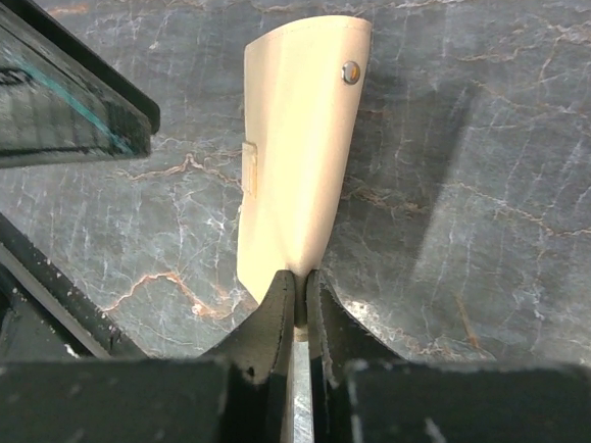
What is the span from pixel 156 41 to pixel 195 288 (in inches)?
5.98

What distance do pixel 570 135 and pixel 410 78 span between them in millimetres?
67

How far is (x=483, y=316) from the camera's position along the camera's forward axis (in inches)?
6.53

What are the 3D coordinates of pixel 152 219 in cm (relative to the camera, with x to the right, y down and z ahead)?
(-8.3, -0.1, 25.9)

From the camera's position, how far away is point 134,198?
0.881ft

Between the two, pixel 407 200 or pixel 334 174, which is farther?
pixel 407 200

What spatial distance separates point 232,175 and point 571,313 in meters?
0.16

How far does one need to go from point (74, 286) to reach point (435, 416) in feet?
1.01

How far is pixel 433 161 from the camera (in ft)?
0.59

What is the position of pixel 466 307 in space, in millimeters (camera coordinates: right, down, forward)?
(67, 34, 169)

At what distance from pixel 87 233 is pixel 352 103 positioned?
0.22m

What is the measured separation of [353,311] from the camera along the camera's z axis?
192mm

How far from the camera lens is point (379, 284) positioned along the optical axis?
0.19m

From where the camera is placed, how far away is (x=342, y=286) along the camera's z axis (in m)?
0.20

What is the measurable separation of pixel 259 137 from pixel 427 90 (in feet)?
0.24

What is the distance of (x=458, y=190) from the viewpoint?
6.88 inches

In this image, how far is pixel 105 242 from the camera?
278mm

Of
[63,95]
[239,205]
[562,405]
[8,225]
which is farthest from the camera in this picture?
[8,225]

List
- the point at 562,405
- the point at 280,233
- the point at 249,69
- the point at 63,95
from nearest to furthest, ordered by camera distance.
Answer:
the point at 562,405
the point at 63,95
the point at 280,233
the point at 249,69

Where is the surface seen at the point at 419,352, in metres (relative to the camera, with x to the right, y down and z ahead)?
(0.050, 0.053, 0.177)

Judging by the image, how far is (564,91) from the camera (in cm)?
15.9

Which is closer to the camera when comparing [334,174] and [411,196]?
[334,174]

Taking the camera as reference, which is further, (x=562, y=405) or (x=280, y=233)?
(x=280, y=233)
